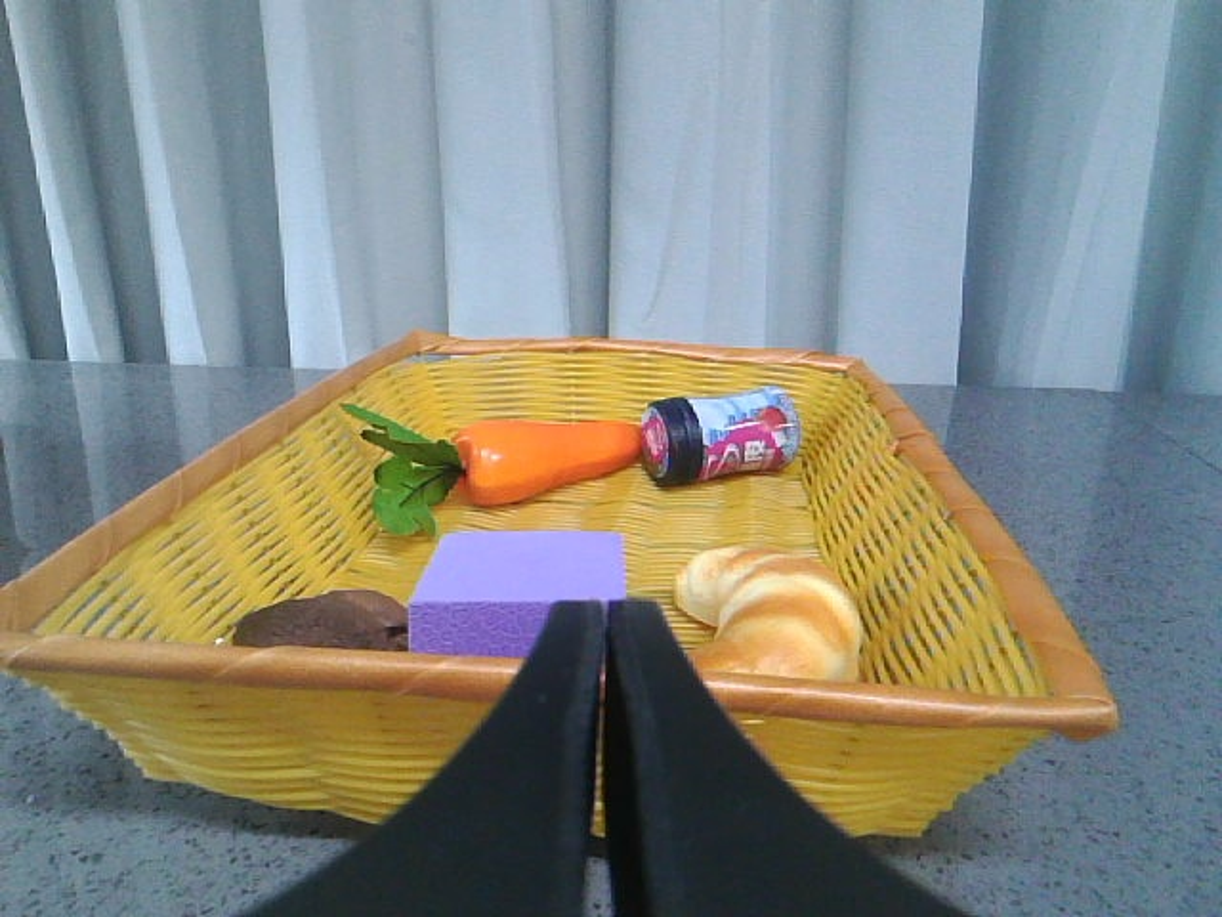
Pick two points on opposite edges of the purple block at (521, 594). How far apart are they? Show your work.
Physical size ≈ 5.9 cm
Edge pixels: (415, 594), (625, 594)
Size in the image = 625 − 415 = 210 px
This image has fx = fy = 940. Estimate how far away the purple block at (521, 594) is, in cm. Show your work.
Distance from the camera = focal length × physical size ÷ size in the image = 940 × 5.9 ÷ 210 = 26.4 cm
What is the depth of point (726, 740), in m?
0.08
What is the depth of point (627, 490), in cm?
51.1
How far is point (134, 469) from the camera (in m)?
0.55
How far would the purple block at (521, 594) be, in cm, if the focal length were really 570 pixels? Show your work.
Distance from the camera = focal length × physical size ÷ size in the image = 570 × 5.9 ÷ 210 = 16.0 cm
